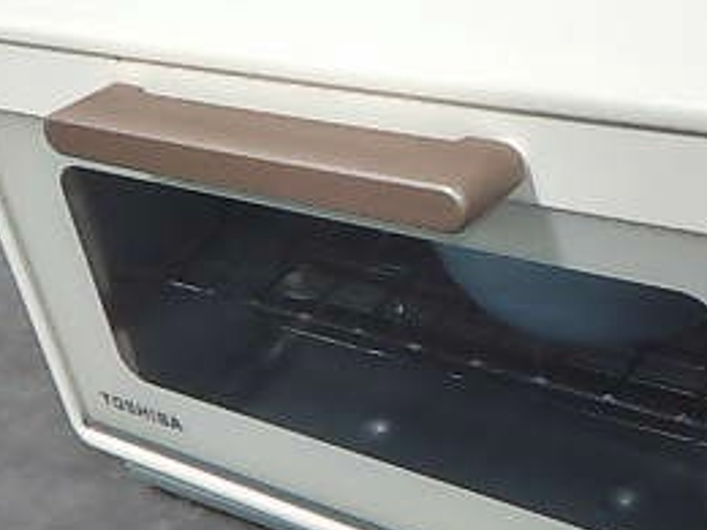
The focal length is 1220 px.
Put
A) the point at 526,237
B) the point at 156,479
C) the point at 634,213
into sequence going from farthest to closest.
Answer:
the point at 156,479 > the point at 526,237 > the point at 634,213

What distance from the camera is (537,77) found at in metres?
0.276

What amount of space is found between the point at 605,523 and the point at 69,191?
0.194 metres

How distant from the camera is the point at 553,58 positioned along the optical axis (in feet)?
0.927

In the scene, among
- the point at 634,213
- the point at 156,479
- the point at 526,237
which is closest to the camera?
the point at 634,213

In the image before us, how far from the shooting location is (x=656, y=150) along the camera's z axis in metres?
0.263

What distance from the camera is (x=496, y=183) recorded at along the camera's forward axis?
0.278 metres

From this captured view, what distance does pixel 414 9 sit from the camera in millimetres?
322

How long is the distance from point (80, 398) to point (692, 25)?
0.273 meters

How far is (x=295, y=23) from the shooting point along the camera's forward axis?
0.326 meters

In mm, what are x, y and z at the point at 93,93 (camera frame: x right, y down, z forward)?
(-72, -47, 344)

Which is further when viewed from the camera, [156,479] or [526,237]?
[156,479]

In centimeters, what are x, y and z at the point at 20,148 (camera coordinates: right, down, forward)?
(-10.5, -3.6, 38.9)

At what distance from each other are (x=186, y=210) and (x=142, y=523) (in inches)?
5.48

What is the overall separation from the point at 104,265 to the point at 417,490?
0.425 ft

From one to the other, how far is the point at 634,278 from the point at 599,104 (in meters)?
0.044

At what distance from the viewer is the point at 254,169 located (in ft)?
0.981

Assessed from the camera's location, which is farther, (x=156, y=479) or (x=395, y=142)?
(x=156, y=479)

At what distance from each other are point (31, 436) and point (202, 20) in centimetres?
26.5

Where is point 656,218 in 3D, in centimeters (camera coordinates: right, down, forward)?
(6.5, -1.0, 27.1)

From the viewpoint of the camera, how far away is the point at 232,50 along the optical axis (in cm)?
31.9

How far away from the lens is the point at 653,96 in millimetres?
260
